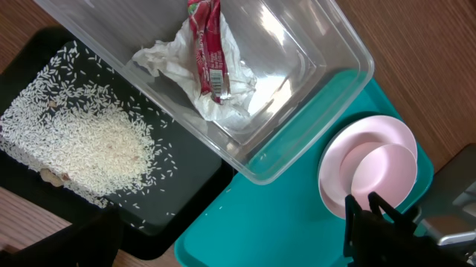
Q: sideways offset the shallow black rectangular tray near (147, 243) vs gripper
Answer in m.
A: Left by 0.136m.
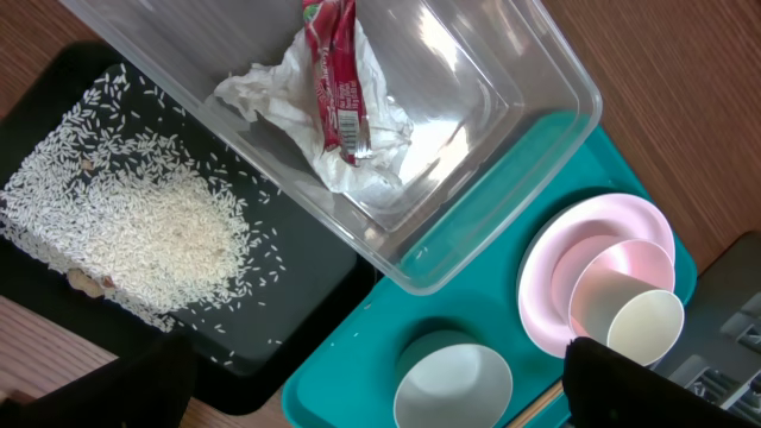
Q: sideways offset the red wrapper near (334, 60) vs gripper
Answer in m.
A: Left by 0.033m.
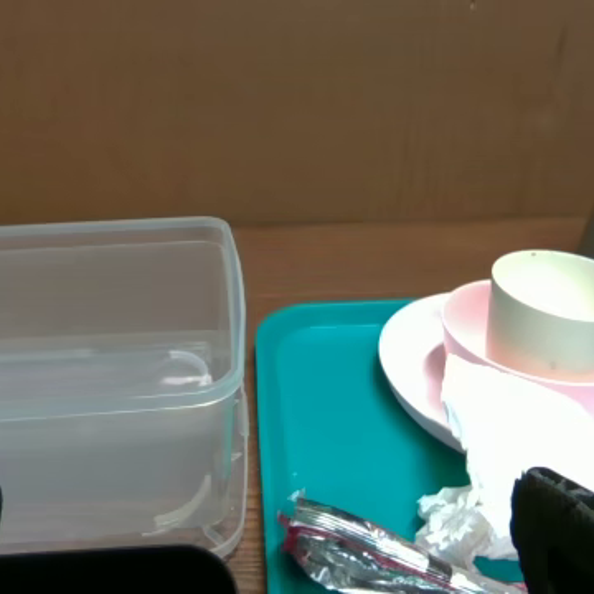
Q: sideways offset the napkin near (523, 428) vs gripper
Answer in m.
A: Right by 0.136m.
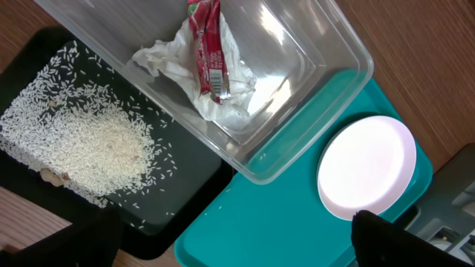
Q: sideways offset the black tray near (147, 241) vs gripper
Answer in m.
A: Left by 0.137m.
